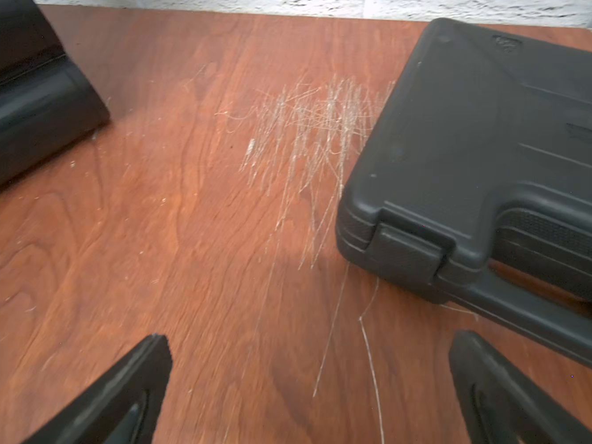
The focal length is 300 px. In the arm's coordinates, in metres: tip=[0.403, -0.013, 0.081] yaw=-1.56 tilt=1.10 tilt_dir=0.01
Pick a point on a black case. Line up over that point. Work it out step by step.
Black case: pixel (544, 142)
Where the gripper would land: (316, 377)
Gap right in the picture ≈ 0.120 m
Gap up in the picture ≈ 0.094 m
Picture right, in the arm's axes = (cos(yaw), sin(yaw)) = (cos(-1.56), sin(-1.56)) = (0.011, -1.000)
Picture up, in the arm's axes = (-sin(yaw), cos(yaw)) = (1.000, 0.011)
Move = gap right * picture right + gap up * picture up = 0.120 * (0.011, -1.000) + 0.094 * (1.000, 0.011) = (0.095, -0.119) m
Target = tip + move = (0.403, -0.013) + (0.095, -0.119) = (0.498, -0.132) m
Distance to move = sqrt(0.095^2 + (-0.119)^2) = 0.152 m
Lined up already (within 0.02 m)? 0.152 >= 0.02, so no
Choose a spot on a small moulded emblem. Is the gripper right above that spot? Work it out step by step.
Small moulded emblem: pixel (507, 43)
Where the gripper would land: (316, 377)
Gap right in the picture ≈ 0.132 m
Gap up in the picture ≈ 0.179 m
Picture right, in the arm's axes = (cos(yaw), sin(yaw)) = (cos(-1.56), sin(-1.56)) = (0.011, -1.000)
Picture up, in the arm's axes = (-sin(yaw), cos(yaw)) = (1.000, 0.011)
Move = gap right * picture right + gap up * picture up = 0.132 * (0.011, -1.000) + 0.179 * (1.000, 0.011) = (0.180, -0.130) m
Target = tip + move = (0.403, -0.013) + (0.180, -0.130) = (0.583, -0.143) m
Distance to move = sqrt(0.180^2 + (-0.130)^2) = 0.222 m
Lined up (within 0.02 m)? 0.222 >= 0.02, so no
